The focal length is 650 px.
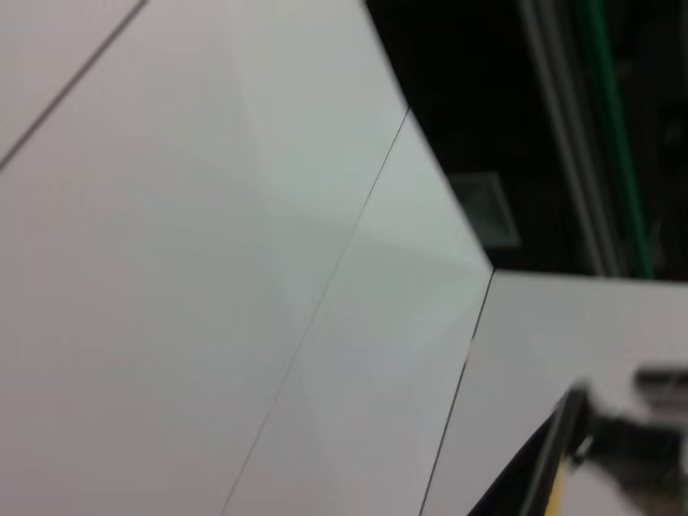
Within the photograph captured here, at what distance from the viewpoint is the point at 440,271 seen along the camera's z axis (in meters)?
1.11

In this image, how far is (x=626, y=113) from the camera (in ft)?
8.82

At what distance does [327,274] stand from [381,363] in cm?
17.9

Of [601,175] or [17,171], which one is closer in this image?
[17,171]

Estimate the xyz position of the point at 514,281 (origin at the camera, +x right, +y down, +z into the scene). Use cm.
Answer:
(33.3, 3.7, 123.5)

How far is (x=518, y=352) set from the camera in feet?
3.69

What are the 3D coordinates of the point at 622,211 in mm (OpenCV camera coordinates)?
(1320, -233, 3052)

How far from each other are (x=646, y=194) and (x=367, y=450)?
2.62 meters

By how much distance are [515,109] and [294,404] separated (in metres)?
2.36

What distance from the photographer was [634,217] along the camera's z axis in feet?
9.99

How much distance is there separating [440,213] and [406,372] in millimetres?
286

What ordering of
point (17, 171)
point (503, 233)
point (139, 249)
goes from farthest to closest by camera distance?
point (503, 233) → point (139, 249) → point (17, 171)

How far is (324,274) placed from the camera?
2.758ft

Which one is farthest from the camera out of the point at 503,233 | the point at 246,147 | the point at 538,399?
the point at 503,233

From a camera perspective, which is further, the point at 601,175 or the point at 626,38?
the point at 601,175

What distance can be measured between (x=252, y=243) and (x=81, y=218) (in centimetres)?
21.1

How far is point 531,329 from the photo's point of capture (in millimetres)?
1147

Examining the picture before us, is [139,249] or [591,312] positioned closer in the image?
[139,249]

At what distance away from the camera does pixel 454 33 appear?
2.64m

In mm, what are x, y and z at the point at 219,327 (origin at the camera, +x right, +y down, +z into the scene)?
(-123, 69, 687)

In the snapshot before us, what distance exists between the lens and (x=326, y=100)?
0.86 metres

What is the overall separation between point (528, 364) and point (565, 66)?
1711mm

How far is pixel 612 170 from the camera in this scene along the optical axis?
2860 millimetres
